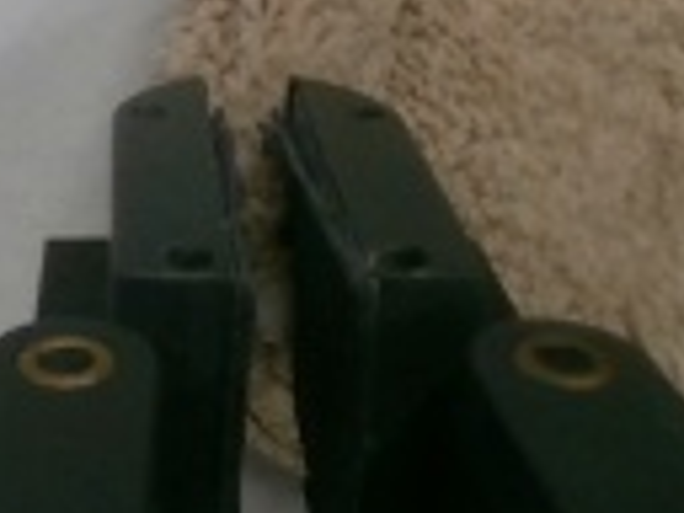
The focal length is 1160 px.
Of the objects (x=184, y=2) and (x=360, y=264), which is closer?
(x=360, y=264)

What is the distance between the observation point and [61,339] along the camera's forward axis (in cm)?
7.0

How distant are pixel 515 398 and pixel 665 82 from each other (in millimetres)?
83

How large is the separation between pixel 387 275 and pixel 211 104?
0.040m

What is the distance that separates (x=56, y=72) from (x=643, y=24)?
0.234 feet

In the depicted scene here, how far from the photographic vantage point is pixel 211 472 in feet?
0.257

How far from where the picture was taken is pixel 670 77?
5.66 inches

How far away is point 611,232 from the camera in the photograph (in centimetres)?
12.8

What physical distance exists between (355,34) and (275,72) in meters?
0.012

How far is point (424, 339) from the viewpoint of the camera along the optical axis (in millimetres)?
77

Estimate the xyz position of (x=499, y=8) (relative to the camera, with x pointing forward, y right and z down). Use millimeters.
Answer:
(137, 18, -29)

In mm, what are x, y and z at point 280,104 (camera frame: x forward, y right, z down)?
(110, -6, -14)

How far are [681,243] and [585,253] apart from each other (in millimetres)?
13

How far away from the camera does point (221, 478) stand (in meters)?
0.079

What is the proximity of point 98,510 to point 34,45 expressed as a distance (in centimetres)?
8.3

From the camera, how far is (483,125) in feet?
0.416

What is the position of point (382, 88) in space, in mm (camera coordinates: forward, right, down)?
(123, 4, -18)

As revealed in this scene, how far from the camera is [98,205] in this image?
0.408 ft

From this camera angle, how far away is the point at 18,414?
64 mm
